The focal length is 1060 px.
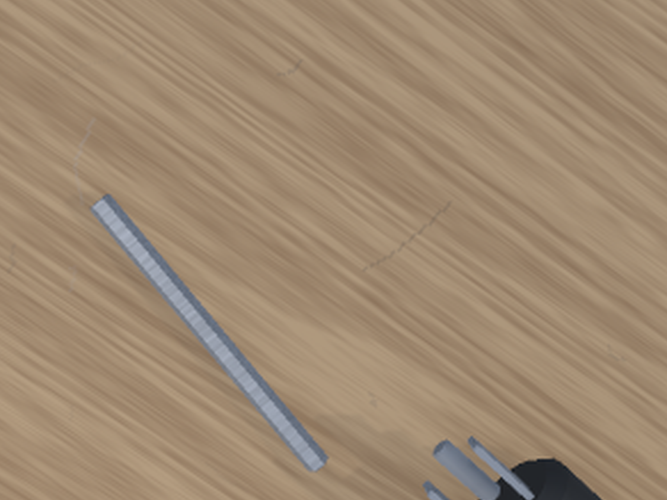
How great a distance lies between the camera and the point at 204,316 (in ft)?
0.71

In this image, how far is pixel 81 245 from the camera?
0.22 m

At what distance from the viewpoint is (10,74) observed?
0.21 meters

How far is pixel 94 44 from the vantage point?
212mm

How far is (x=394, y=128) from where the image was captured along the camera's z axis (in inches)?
8.63

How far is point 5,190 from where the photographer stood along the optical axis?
215 mm

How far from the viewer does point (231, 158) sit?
217 mm
